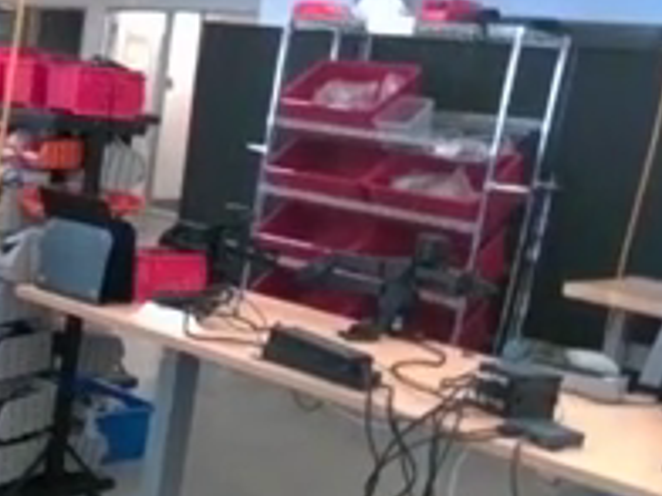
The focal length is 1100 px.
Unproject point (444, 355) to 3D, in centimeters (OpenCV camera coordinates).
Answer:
(26.1, 26.9, 281.3)

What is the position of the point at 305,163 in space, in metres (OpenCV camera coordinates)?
(-0.148, -0.405, 5.572)

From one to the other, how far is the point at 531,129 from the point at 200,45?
163.9 centimetres

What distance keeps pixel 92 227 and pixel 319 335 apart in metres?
0.69

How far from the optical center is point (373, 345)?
2791 millimetres

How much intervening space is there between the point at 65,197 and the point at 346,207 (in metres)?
2.71

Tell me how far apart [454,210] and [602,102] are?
2.481 feet

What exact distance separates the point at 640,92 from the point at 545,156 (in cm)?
44.5

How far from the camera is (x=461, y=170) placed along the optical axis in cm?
532.7

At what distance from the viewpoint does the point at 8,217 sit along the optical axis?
292.8 centimetres

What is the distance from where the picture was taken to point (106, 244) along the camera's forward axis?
8.980 feet

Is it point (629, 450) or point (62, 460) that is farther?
point (62, 460)

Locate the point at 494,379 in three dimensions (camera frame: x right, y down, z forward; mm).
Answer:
(316, 271, 2344)

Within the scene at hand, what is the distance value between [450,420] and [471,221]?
309.4 cm

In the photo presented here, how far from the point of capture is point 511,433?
2181 mm

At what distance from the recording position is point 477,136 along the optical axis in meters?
5.34

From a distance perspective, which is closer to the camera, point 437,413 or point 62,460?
point 437,413

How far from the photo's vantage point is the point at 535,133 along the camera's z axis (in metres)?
5.26

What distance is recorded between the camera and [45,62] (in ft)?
9.79

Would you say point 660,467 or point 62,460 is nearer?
point 660,467

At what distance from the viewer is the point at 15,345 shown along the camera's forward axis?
306.9cm
